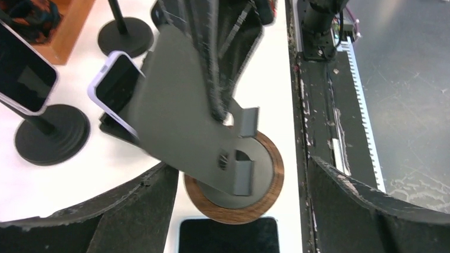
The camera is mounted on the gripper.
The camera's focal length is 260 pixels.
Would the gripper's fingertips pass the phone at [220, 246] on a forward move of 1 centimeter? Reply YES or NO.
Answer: NO
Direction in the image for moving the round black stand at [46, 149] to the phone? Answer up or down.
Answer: Down
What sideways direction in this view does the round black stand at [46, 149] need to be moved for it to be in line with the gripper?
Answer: Right
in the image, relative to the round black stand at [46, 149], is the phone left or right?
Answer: Right
